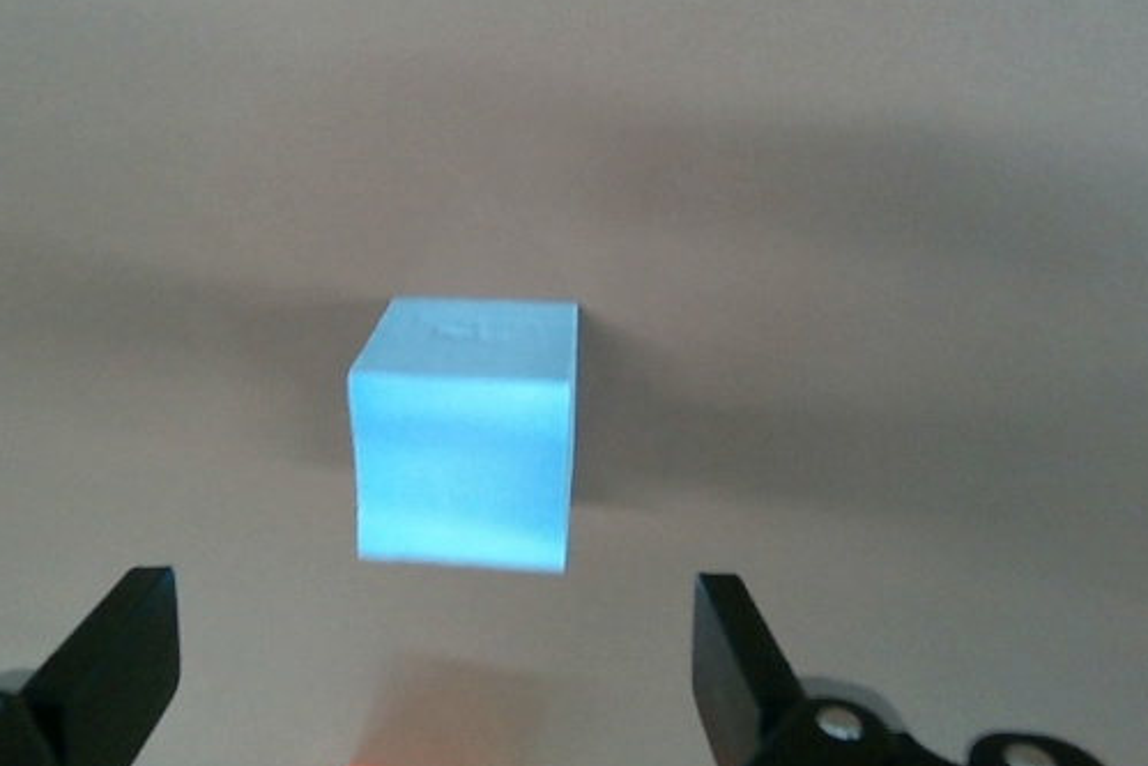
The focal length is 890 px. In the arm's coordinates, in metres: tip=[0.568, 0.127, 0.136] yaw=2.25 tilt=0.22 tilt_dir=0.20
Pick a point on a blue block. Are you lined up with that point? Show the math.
Blue block: at (468, 435)
Going straight down, the gripper lands at: (489, 401)
Offset right in the image: about -0.006 m
Offset up in the image: about -0.011 m
Image right, in the arm's axes = (cos(yaw), sin(yaw)) = (cos(2.25), sin(2.25)) = (-0.628, 0.778)
Image up, in the arm's axes = (-sin(yaw), cos(yaw)) = (-0.778, -0.628)
Move = offset right * image right + offset up * image up = -0.006 * (-0.628, 0.778) + (-0.011) * (-0.778, -0.628) = (0.012, 0.002) m
Target = tip + move = (0.568, 0.127) + (0.012, 0.002) = (0.580, 0.129) m
Length of the move = sqrt(0.012^2 + 0.002^2) = 0.012 m
Lined up (within 0.02 m)? 0.012 < 0.02, so yes
